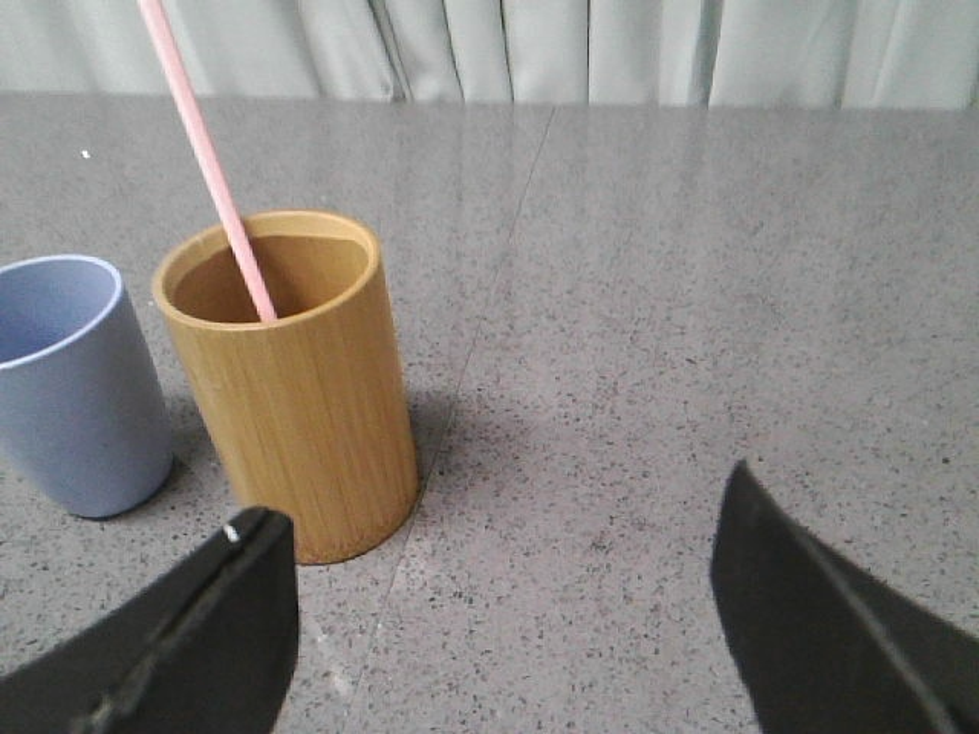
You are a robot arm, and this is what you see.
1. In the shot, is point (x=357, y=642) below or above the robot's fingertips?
below
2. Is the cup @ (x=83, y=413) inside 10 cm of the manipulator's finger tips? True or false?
false
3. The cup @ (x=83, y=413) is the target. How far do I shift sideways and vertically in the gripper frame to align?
left by 16.8 cm, down by 6.3 cm
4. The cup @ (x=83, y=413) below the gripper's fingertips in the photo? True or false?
false
